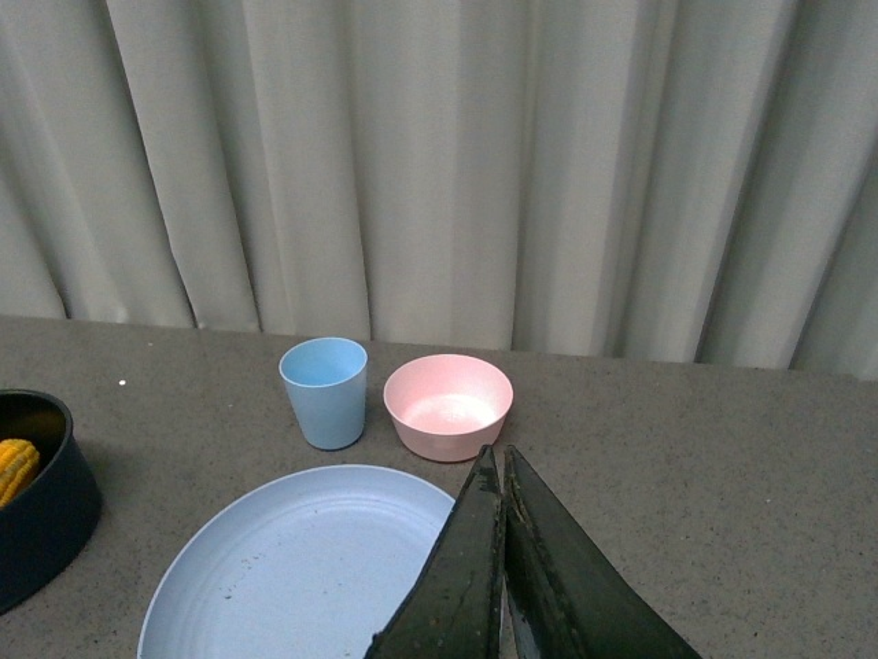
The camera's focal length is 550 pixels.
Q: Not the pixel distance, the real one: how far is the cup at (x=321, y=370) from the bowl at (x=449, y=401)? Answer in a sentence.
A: A string stretched from the cup at (x=321, y=370) to the bowl at (x=449, y=401) would measure 0.133 meters.
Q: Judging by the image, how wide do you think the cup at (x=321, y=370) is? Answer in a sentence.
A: The true width of the cup at (x=321, y=370) is 0.066 meters.
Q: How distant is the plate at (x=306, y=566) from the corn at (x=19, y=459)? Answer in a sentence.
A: The real-world distance between the corn at (x=19, y=459) and the plate at (x=306, y=566) is approximately 0.265 meters.
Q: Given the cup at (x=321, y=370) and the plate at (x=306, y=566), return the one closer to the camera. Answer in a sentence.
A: The nearer to the camera, of the cup at (x=321, y=370) and the plate at (x=306, y=566), is the plate.
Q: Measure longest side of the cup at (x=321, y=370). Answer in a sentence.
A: The length of the cup at (x=321, y=370) is about 0.103 meters.
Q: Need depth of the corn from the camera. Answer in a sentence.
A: The corn lies at roughly 0.450 meters from the camera.
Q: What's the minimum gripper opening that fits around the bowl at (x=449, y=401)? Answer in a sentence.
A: The bowl at (x=449, y=401) is approximately 0.113 meters in width.
